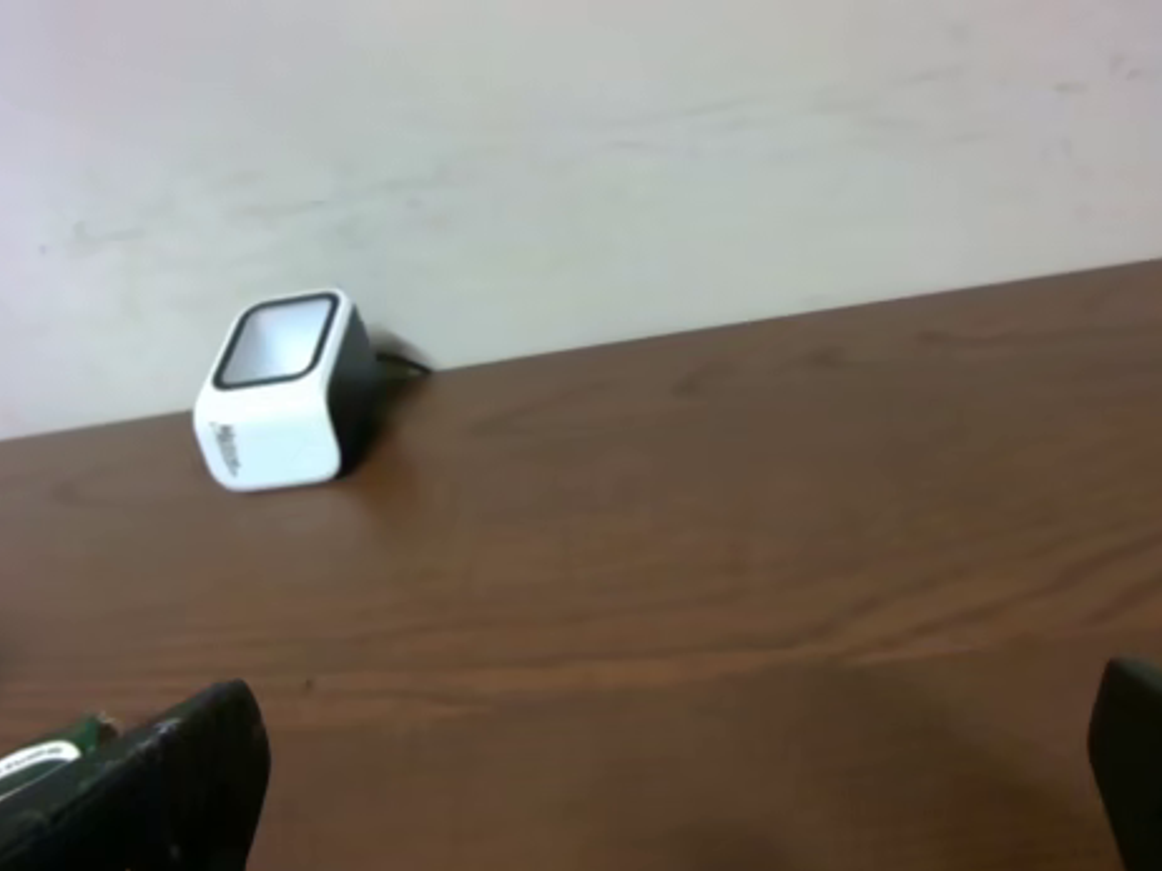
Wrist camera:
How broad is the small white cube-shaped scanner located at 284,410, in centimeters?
Roughly 11.9 cm
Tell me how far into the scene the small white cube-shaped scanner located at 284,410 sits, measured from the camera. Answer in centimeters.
Roughly 47.5 cm
